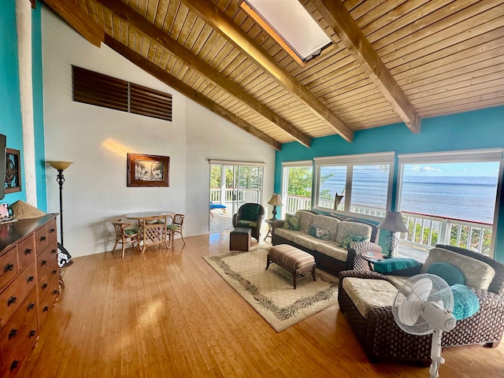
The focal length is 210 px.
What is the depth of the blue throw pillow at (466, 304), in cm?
172.3
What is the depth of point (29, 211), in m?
2.07
